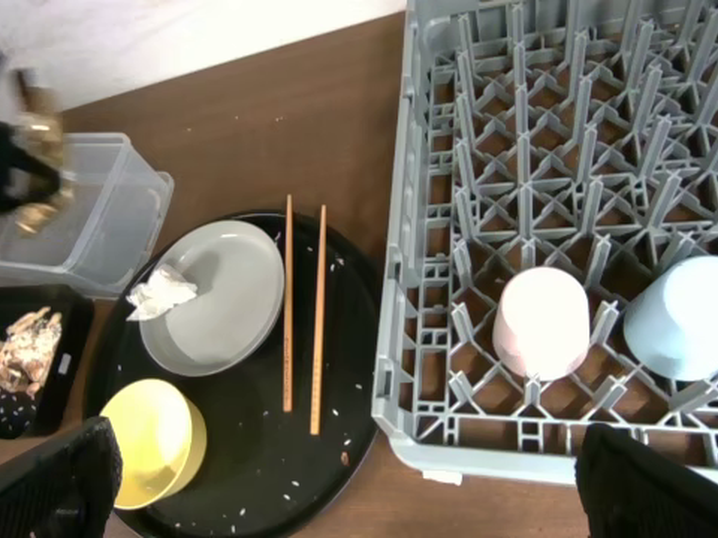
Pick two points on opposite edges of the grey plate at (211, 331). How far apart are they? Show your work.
Actual size ≈ 18.3 cm
Edges: (192, 376), (238, 221)
Size in the image = √((238 - 192)² + (376 - 221)²) = 162 px
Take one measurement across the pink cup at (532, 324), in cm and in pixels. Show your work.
Actual size ≈ 6.3 cm
Edges: (494, 324), (588, 324)
Size in the image = 588 - 494 = 94 px
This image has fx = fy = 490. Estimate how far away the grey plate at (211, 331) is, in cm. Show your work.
Depth = focal length · actual size / size in the image = 490 · 18.3 / 162 = 55.4 cm
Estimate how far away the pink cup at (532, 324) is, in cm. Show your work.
Depth = focal length · actual size / size in the image = 490 · 6.3 / 94 = 32.8 cm
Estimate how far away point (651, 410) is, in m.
0.378
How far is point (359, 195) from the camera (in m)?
0.567
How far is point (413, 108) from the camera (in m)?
0.481
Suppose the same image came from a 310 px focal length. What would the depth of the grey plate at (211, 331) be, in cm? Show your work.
Depth = focal length · actual size / size in the image = 310 · 18.3 / 162 = 35.0 cm
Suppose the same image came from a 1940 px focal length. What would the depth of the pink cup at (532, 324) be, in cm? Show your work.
Depth = focal length · actual size / size in the image = 1940 · 6.3 / 94 = 130.0 cm
